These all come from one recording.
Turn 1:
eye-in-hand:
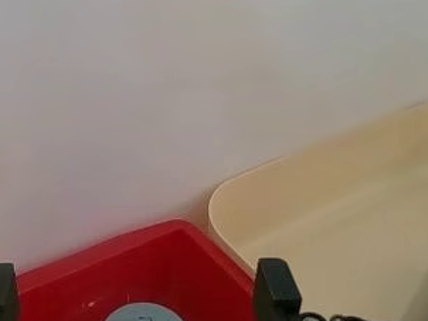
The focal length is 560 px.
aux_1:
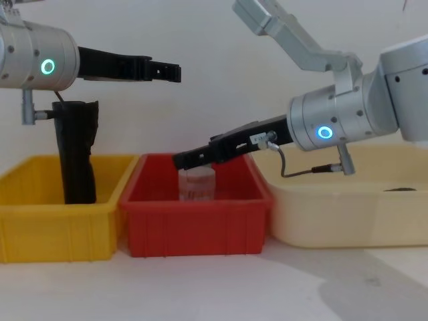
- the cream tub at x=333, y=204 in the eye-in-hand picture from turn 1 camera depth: 54.5 centimeters.
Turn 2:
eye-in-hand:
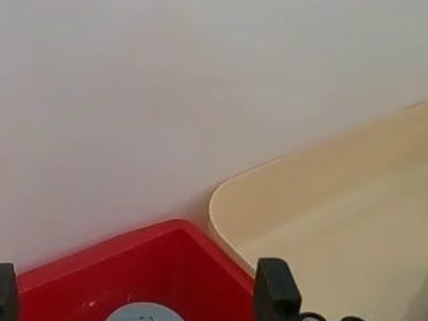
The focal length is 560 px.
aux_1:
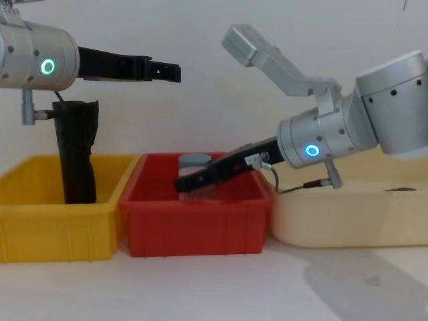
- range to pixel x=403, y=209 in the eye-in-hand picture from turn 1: 56.5 centimeters.
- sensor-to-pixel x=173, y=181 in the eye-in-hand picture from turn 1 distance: 40.6 centimeters.
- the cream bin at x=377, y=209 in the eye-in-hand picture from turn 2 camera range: 55.9 centimeters.
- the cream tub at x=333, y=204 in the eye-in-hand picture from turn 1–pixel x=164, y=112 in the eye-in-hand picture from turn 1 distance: 23.8 centimeters.
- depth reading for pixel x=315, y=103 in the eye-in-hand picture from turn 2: 47.2 centimeters.
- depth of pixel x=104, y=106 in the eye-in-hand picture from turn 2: 33.3 centimeters.
